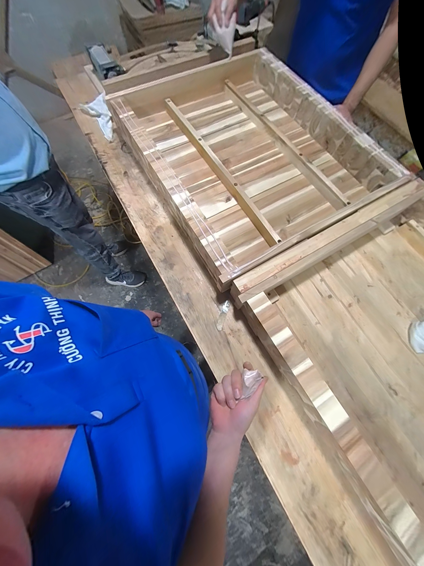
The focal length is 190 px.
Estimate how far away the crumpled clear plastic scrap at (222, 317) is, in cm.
56.6
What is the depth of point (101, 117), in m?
0.79
